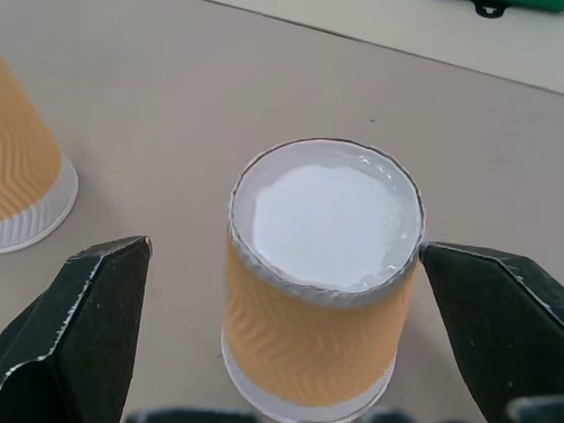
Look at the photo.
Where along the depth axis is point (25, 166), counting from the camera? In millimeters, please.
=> 194 mm
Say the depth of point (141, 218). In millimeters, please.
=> 218 mm
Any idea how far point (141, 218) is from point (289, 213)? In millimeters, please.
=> 122 mm
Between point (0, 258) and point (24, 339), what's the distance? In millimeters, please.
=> 173 mm
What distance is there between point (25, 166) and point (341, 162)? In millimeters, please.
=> 147 mm
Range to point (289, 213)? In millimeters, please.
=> 119 mm
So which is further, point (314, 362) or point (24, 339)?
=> Point (314, 362)
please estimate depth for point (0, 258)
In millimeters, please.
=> 200 mm
